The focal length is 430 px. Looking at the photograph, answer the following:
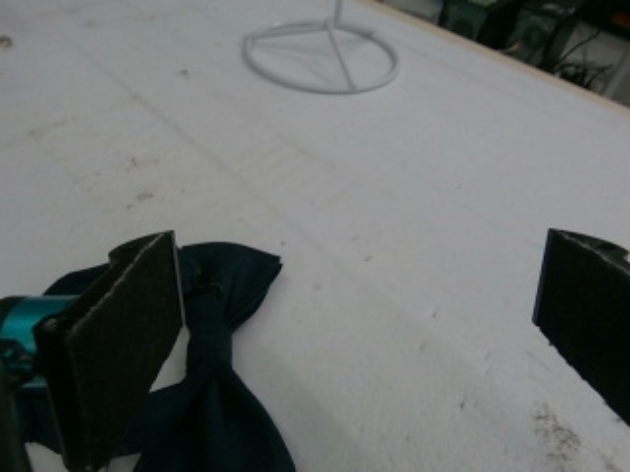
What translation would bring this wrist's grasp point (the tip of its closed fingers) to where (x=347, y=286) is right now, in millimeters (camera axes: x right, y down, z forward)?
(8, 16, 95)

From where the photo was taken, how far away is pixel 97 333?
6.5 cm

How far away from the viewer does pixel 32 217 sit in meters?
0.220

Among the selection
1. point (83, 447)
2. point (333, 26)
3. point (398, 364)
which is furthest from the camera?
point (333, 26)

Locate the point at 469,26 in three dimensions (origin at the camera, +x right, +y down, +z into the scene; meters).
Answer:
(0.529, -0.717, 1.459)

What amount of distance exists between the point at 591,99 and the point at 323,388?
1.152 ft

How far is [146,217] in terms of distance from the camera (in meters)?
0.226

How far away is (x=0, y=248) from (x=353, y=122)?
224mm

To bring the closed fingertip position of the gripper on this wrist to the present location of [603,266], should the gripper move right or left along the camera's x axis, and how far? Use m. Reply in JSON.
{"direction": "right", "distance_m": 0.045}

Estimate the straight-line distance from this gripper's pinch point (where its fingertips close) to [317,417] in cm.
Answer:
8.0

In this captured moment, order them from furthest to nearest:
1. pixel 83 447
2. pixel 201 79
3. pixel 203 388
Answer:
pixel 201 79
pixel 203 388
pixel 83 447

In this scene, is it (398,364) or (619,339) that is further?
(398,364)

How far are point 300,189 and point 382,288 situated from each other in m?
0.080

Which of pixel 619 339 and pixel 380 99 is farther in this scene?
pixel 380 99

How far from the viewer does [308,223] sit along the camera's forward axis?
234 millimetres

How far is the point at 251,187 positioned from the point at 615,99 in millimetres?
2143

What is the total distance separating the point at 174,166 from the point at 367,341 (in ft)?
0.511

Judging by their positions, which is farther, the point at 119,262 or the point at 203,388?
the point at 203,388

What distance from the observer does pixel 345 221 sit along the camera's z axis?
23.8 cm

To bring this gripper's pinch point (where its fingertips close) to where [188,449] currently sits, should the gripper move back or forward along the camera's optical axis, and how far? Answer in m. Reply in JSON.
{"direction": "forward", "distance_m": 0.025}

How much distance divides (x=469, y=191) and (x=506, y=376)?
12.2 cm

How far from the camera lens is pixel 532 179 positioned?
280 millimetres

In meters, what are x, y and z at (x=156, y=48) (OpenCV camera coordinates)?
(-0.134, -0.159, 0.359)

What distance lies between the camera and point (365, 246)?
0.226 metres

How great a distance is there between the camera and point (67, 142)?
0.264 meters

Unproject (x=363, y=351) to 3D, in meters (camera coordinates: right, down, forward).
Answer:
(0.021, 0.050, 0.184)

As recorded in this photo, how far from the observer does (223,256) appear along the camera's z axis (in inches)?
7.89
